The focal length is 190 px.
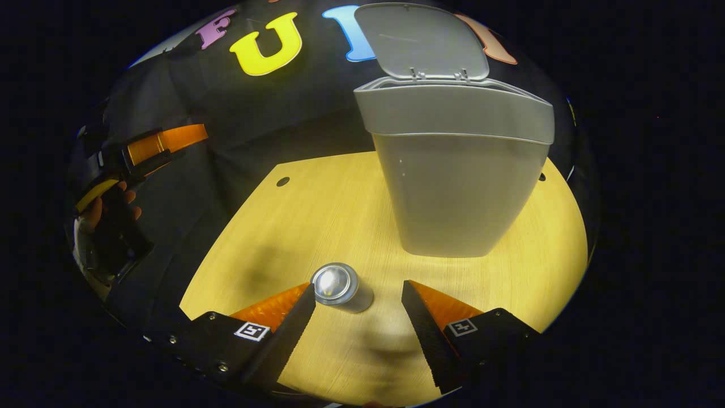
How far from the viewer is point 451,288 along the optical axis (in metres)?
0.227

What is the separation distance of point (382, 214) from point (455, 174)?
0.236m

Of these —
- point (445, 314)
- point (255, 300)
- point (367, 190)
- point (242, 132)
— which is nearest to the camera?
point (445, 314)

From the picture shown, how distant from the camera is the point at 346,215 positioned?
0.390m

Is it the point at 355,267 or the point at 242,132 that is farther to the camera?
the point at 242,132

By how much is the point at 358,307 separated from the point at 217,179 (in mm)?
942

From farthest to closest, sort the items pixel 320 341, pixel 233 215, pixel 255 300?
pixel 233 215 > pixel 255 300 > pixel 320 341

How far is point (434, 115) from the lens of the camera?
4.14 inches

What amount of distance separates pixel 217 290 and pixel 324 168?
0.524 m

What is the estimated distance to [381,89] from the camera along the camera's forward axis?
0.103 m

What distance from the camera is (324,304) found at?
17.0 centimetres

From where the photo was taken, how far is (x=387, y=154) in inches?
5.93

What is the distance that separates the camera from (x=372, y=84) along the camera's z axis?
0.534 ft

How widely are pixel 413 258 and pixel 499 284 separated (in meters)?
0.167

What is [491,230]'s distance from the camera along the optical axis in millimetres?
188

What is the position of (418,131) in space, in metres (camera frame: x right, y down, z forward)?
(0.045, -0.066, 0.120)

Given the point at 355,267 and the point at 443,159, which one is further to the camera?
the point at 355,267

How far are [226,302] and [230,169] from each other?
2.283ft

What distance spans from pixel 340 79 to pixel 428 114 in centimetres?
46.5

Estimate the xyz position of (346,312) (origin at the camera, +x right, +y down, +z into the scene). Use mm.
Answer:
(-19, 184, 240)

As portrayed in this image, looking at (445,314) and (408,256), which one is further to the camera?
(408,256)

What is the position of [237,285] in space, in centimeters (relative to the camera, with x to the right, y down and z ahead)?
(-28.0, 20.2, 31.1)

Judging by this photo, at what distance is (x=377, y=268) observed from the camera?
0.286 meters
